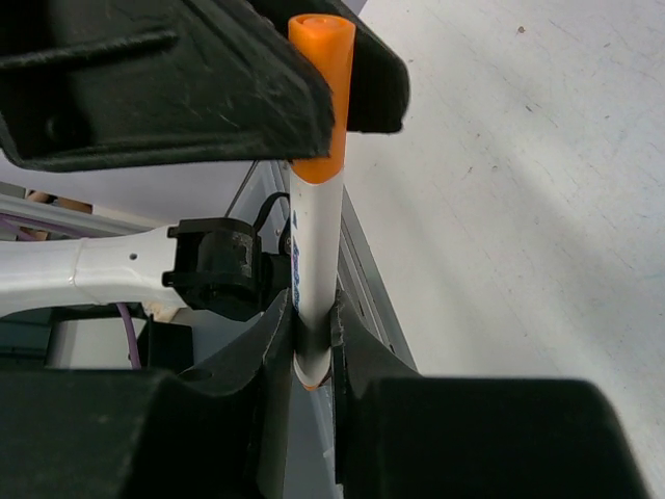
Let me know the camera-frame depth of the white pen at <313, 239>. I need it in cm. Around 9.9 centimetres.
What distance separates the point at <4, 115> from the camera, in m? Around 0.093 metres.
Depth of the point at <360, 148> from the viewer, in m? Around 0.438 metres.
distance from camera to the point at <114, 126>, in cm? Around 9.5 centimetres.
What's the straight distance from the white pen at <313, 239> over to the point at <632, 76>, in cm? Around 23.6 centimetres.
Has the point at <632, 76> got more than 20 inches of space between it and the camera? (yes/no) No.
